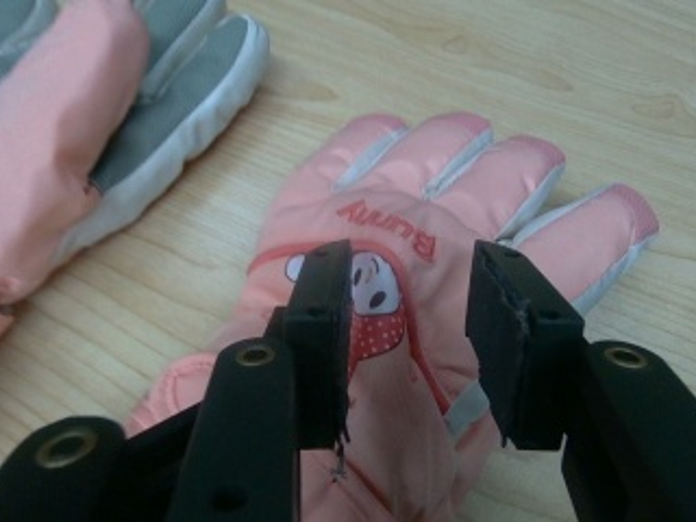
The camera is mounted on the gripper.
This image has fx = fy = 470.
<question>Find the real distance, not the image one, between the spot at pixel <20, 68> and the spot at pixel <244, 40>.</question>
<answer>Roughly 2.9 inches</answer>
<question>Find the real distance, not the image one, between the spot at pixel <42, 181> and the spot at pixel <240, 399>.</question>
<answer>Roughly 4.6 inches</answer>
<question>Find the real distance, not the image one, between the spot at pixel <251, 203> and the spot at pixel <96, 192>.</question>
<answer>Roughly 2.1 inches</answer>
